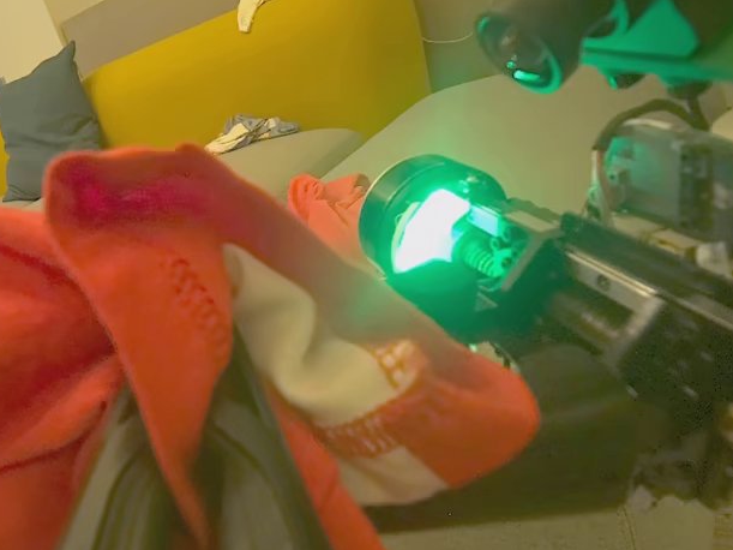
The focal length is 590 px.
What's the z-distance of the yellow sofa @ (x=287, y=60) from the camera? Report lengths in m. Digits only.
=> 1.43
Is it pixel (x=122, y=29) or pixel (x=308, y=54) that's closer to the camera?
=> pixel (x=308, y=54)
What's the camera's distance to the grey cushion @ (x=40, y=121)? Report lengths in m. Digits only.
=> 1.73
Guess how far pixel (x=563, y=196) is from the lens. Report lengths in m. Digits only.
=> 0.65
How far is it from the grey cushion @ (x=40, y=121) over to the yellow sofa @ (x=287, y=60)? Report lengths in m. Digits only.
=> 0.91
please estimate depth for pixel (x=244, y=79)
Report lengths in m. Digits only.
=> 1.50
